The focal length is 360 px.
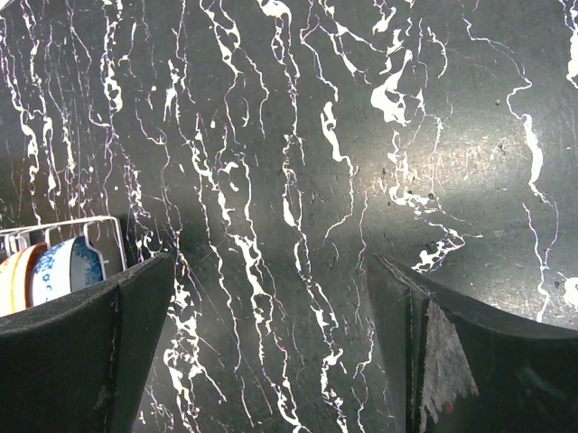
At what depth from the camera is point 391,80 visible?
286 millimetres

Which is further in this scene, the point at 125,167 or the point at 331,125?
the point at 125,167

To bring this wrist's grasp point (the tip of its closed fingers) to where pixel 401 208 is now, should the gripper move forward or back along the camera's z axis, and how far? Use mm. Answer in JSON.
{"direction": "forward", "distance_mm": 141}

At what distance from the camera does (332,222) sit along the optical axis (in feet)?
1.033

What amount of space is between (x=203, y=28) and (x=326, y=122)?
167 millimetres

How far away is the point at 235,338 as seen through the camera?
1.205ft

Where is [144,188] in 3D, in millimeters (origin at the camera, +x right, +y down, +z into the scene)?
(-166, -35, 404)

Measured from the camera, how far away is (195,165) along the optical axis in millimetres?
372

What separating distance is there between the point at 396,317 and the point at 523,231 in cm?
19.9

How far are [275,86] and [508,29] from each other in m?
0.188

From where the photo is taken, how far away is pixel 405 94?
11.12 inches

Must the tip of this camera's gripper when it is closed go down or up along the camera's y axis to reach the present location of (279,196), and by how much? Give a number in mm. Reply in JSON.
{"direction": "up", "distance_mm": 39}

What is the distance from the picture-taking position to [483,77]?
0.851 ft

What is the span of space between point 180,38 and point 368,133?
0.227 m

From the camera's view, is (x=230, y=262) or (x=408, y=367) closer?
(x=408, y=367)

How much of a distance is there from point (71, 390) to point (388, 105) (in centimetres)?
28.0

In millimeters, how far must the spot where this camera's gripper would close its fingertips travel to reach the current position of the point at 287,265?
189

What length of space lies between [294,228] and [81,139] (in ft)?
1.007

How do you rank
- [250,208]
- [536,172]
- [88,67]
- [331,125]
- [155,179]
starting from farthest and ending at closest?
[88,67], [155,179], [250,208], [331,125], [536,172]

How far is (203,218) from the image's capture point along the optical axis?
1.222ft

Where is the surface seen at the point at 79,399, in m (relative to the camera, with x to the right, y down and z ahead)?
(-0.047, 0.040, 0.079)

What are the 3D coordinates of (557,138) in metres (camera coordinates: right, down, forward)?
(0.186, -0.057, 0.244)

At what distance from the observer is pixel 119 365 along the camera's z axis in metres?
0.098

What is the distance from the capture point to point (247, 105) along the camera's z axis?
342 mm

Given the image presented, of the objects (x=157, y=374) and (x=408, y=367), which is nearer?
(x=408, y=367)

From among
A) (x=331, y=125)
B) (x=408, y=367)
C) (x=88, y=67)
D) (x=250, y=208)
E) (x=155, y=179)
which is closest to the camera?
(x=408, y=367)

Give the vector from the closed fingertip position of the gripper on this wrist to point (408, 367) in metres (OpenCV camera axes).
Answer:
(0.043, 0.026, -0.046)
